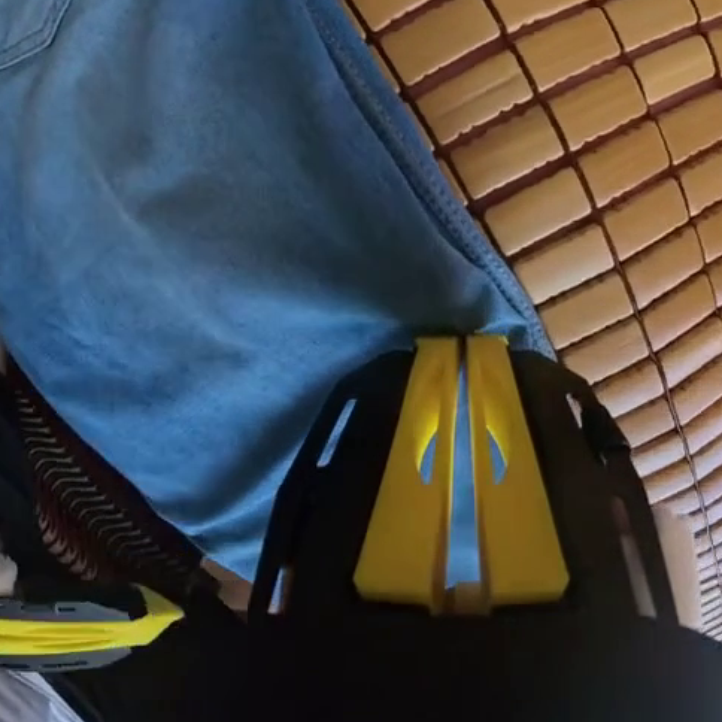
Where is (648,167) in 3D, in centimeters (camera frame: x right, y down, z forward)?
(10.7, -7.5, 12.3)

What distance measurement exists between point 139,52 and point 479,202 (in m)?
0.138

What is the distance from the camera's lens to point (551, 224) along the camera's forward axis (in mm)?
139

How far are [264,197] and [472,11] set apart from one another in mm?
99

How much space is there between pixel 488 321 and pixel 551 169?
6.2cm

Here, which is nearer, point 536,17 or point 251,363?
point 536,17

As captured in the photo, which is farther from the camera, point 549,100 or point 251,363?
point 251,363

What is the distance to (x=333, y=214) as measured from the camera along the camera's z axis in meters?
0.143

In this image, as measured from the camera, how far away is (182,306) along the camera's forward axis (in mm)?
173

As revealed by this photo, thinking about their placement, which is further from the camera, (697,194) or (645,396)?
(645,396)

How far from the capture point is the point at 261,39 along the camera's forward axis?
0.115 meters

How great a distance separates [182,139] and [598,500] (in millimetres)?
167

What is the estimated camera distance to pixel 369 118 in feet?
0.413

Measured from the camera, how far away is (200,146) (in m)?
0.137

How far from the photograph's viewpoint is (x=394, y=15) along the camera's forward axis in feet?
0.379

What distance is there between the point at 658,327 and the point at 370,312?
4.92 inches

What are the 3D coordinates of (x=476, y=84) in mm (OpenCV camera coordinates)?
(36, -96, 122)

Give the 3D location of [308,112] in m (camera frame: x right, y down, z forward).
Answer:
(-0.021, -0.081, 0.125)

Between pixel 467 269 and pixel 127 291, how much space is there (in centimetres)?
14.5

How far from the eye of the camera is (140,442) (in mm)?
220

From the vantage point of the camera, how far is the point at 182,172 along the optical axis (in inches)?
5.63
